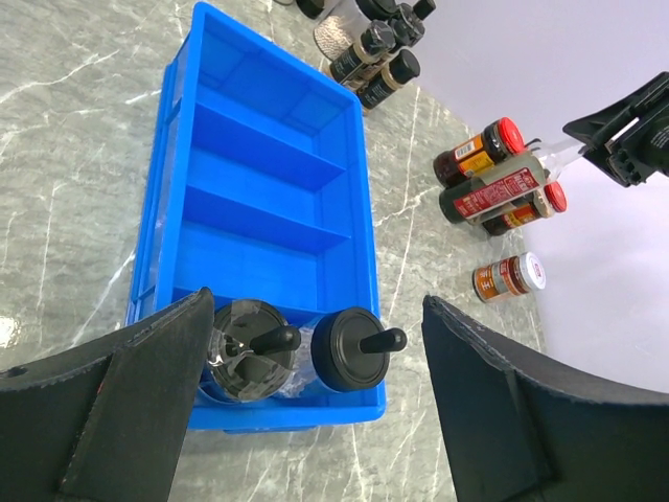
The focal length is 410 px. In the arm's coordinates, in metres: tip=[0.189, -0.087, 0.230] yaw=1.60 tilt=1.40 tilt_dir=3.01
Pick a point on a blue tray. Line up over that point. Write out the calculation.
Blue tray: at (258, 211)
Spot straight below the gripper: (123, 375)
Error right in the picture ≈ 0.064 m
Error up in the picture ≈ 0.140 m
Picture right, in the arm's axes = (cos(yaw), sin(yaw)) = (cos(1.60), sin(1.60)) = (-0.029, 1.000)
Picture up, in the arm's axes = (-sin(yaw), cos(yaw)) = (-1.000, -0.029)
Move = error right × picture right + error up × picture up = 0.064 × (-0.029, 1.000) + 0.140 × (-1.000, -0.029) = (-0.142, 0.060) m
Goal = tip + move = (0.189, -0.087) + (-0.142, 0.060) = (0.047, -0.027) m
Distance to move = √((-0.142)² + 0.060²) = 0.154 m
Already lined up (within 0.02 m)? 0.154 ≥ 0.02, so no
